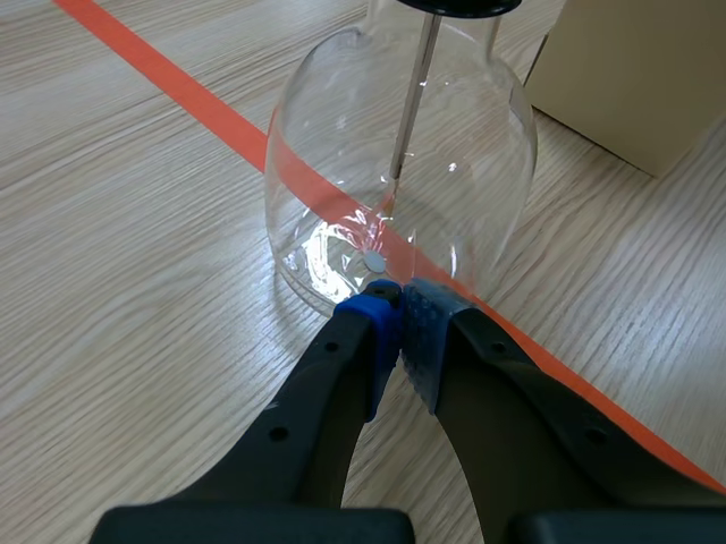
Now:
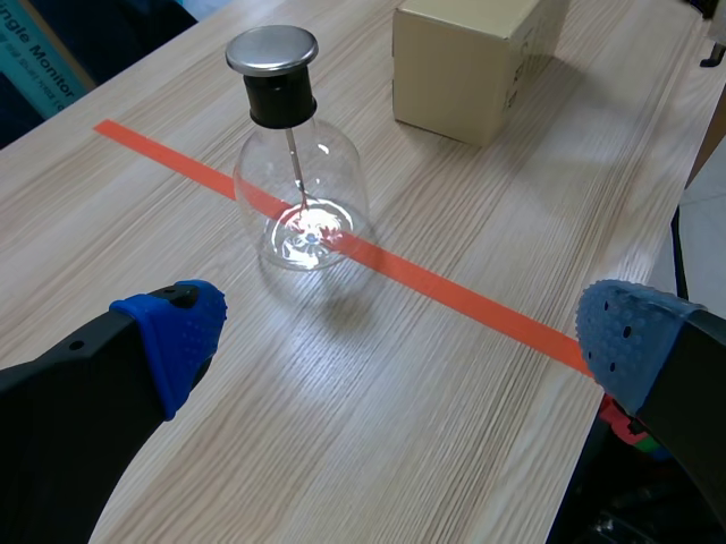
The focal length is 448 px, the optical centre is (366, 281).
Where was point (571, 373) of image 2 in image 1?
out of view
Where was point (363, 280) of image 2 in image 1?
hidden
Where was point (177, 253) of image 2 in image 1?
[128, 231]
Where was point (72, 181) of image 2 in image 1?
out of view
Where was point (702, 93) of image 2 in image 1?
out of view
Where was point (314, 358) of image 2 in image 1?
hidden
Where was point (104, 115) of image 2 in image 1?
out of view
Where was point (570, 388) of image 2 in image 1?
out of view
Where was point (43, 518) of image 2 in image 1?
on the gripper
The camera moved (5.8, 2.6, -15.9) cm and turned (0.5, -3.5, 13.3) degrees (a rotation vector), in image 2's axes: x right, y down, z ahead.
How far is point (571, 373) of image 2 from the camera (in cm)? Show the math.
Match in image 1: out of view, so can't triangulate
Depth ≈ 28.1 cm
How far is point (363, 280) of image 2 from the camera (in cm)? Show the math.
Match in image 1: hidden, so can't triangulate
Depth ≈ 33.2 cm
